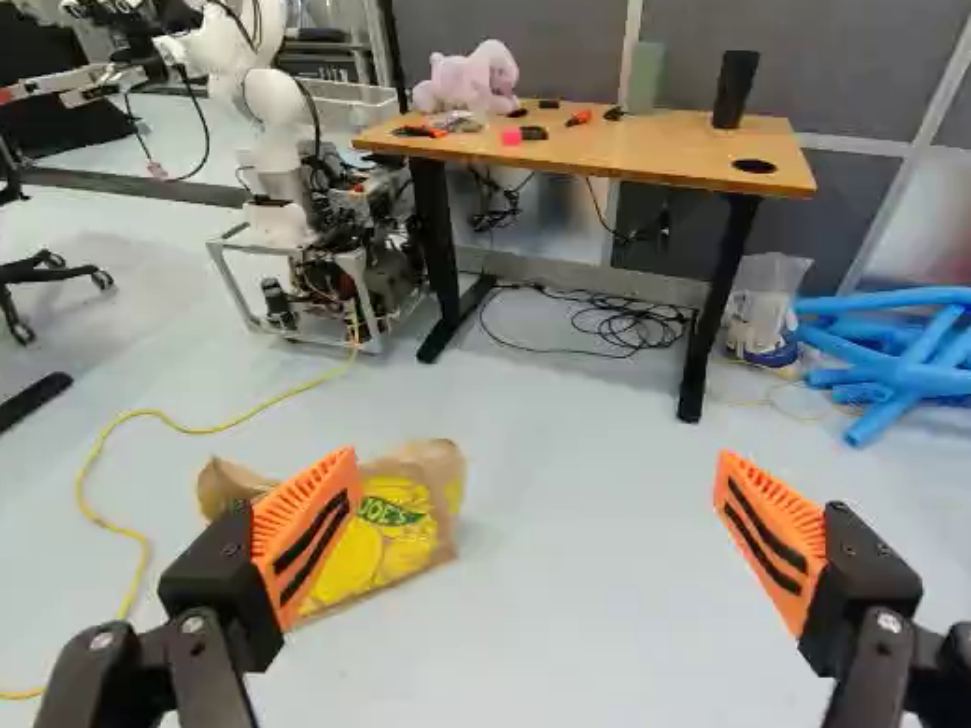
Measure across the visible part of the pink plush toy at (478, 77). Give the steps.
Actual span: about 23.9 cm
Edges: (430, 77), (518, 77)
Span in the image = 518 - 430 = 88 px
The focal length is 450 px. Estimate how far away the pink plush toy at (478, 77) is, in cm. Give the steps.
Distance = focal length * actual span / span in the image = 450 * 23.9 / 88 = 122.2 cm
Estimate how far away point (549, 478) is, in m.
1.16
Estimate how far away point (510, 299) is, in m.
1.79
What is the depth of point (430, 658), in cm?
86.3
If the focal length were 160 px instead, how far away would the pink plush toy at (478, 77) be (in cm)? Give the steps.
Distance = focal length * actual span / span in the image = 160 * 23.9 / 88 = 43.5 cm
